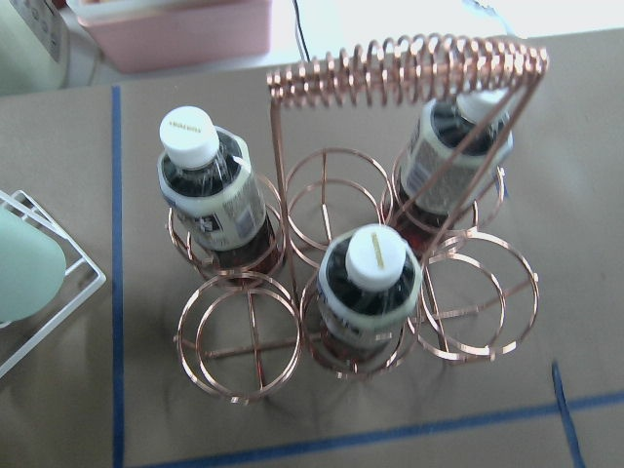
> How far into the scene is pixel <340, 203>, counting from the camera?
47.3 cm
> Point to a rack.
<409, 65>
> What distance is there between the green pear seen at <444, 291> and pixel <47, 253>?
I can't answer that: there isn't a green pear in the photo.
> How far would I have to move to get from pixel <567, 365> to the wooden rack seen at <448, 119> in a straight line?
This image doesn't seem to have a wooden rack in it.
